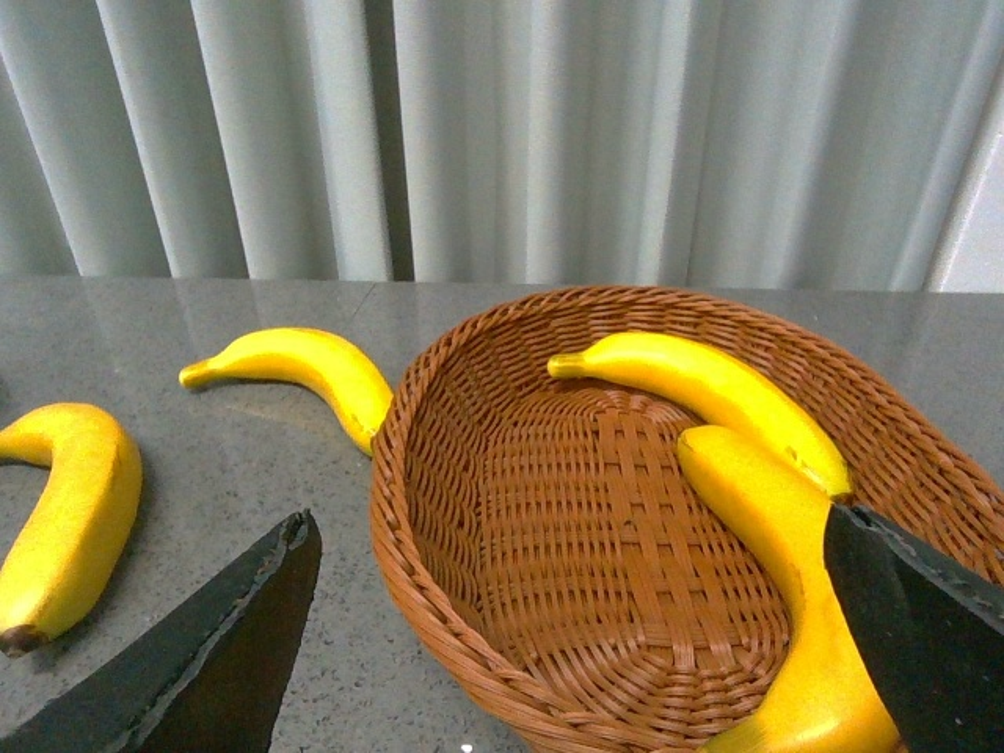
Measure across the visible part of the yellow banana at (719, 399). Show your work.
Physical size ≈ 16.1 cm
Endpoints: (593, 344), (838, 451)
Size in pixels = √((838 − 593)² + (451 − 344)²) = 267 px
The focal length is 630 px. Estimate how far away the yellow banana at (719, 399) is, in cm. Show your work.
Depth = focal length × physical size / size in pixels = 630 × 16.1 / 267 = 38.0 cm
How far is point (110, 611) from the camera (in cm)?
27.9
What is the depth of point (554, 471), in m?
0.347
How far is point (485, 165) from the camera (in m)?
0.607
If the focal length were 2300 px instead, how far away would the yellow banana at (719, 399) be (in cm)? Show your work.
Depth = focal length × physical size / size in pixels = 2300 × 16.1 / 267 = 138.7 cm
